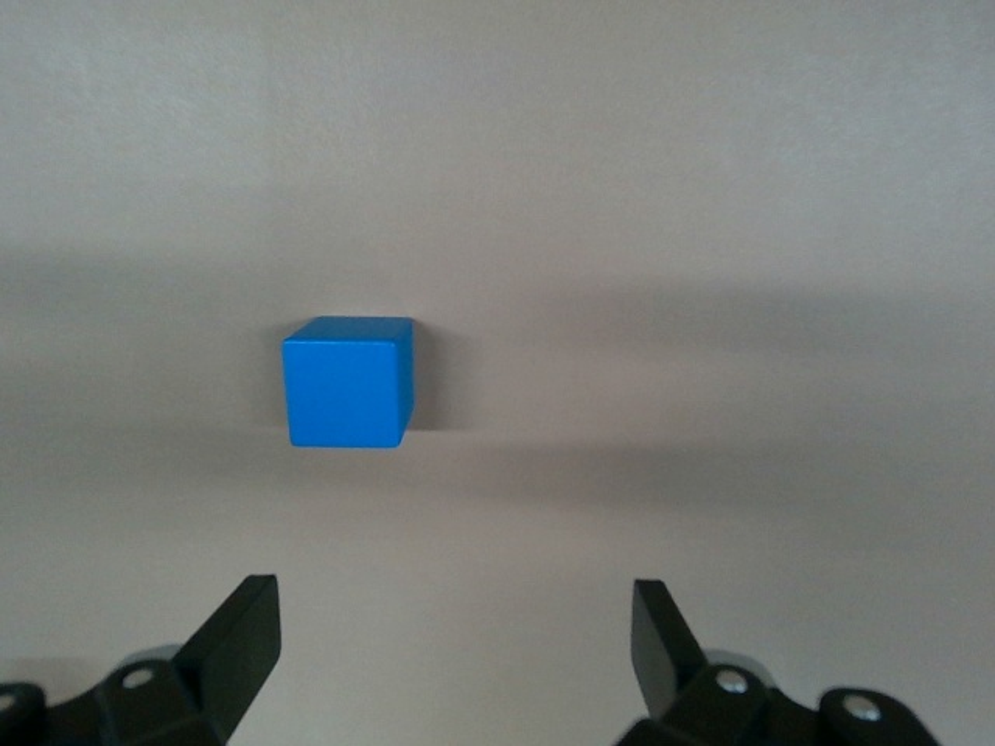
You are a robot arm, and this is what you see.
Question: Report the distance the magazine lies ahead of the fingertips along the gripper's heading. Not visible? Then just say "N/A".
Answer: N/A

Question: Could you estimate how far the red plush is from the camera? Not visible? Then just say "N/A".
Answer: N/A

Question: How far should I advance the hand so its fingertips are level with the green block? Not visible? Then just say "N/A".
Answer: N/A

Question: Locate the blue block with one point. Not visible? Then just say "N/A".
Answer: [349, 384]

